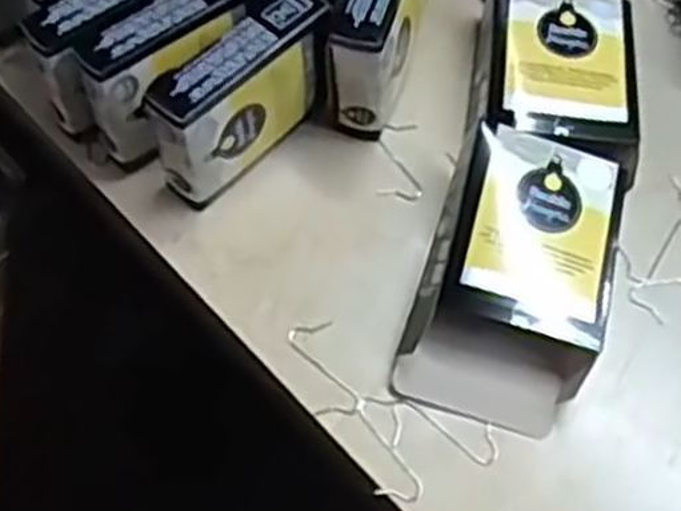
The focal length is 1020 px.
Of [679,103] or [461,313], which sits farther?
[679,103]

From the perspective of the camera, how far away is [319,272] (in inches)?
14.67

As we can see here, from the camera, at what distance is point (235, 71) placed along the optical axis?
1.131ft

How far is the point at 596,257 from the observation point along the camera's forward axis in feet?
1.155

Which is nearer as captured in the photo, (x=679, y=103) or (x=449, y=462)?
(x=449, y=462)

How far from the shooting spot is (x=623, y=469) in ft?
1.111

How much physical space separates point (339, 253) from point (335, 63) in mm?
69

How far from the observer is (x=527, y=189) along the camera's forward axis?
1.166ft

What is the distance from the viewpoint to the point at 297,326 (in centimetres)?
36.1

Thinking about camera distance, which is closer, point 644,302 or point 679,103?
point 644,302

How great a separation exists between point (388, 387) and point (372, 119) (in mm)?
103

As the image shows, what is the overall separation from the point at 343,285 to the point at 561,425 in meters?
0.088

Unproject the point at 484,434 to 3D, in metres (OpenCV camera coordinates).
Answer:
(0.047, 0.058, 0.343)

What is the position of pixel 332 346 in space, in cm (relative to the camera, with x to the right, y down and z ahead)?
(-0.3, 3.1, 35.8)

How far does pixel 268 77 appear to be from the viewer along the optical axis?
357 millimetres

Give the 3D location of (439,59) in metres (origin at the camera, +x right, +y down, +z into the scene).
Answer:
(0.041, -0.081, 0.421)

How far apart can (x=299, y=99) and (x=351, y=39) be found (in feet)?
0.117

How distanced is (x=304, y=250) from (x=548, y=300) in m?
0.089

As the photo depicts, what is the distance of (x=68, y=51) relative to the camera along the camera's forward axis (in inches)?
13.82

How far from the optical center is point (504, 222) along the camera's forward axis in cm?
35.0

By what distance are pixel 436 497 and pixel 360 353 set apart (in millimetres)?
54
